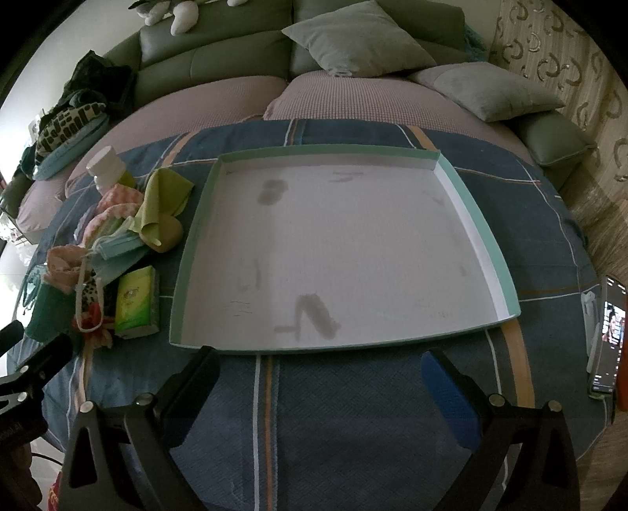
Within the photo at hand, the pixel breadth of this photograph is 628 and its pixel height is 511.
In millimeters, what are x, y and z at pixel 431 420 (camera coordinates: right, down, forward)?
(83, 105, 140)

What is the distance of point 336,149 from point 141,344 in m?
0.297

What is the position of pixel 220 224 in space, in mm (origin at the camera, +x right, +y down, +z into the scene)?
(-102, -55, 233)

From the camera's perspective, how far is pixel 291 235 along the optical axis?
0.737 ft

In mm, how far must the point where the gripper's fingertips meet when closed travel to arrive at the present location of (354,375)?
53

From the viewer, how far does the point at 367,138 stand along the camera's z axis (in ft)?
1.077

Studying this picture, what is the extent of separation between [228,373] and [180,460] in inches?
3.41

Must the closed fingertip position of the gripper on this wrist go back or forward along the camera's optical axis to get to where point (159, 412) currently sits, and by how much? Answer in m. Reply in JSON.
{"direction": "back", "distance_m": 0.073}

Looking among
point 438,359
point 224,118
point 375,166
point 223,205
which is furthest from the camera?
point 224,118

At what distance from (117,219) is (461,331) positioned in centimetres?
36.6

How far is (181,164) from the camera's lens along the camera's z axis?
11.74 inches

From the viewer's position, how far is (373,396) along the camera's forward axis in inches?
6.04

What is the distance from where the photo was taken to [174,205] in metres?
0.246

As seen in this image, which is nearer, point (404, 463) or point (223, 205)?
point (404, 463)

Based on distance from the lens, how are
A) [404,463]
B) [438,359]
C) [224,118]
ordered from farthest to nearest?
[224,118] > [404,463] > [438,359]

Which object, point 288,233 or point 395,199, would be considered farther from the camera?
point 395,199

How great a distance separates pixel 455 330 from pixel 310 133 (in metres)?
0.337

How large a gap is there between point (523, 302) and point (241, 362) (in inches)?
10.84

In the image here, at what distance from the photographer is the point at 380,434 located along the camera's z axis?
13.8cm

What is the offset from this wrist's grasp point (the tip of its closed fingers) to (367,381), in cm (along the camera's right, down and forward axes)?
(3.4, 3.8, 3.0)

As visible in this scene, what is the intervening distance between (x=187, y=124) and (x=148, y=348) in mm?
519

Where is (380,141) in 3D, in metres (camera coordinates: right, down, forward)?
(0.096, -0.210, 0.325)

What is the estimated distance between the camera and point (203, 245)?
0.706 feet

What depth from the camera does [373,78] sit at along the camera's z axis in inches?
21.11

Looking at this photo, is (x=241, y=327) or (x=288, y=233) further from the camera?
(x=288, y=233)

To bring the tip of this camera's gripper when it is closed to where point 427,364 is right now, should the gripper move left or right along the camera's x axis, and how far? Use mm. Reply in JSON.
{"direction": "right", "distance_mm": 48}

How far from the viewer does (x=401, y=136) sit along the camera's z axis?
0.340 m
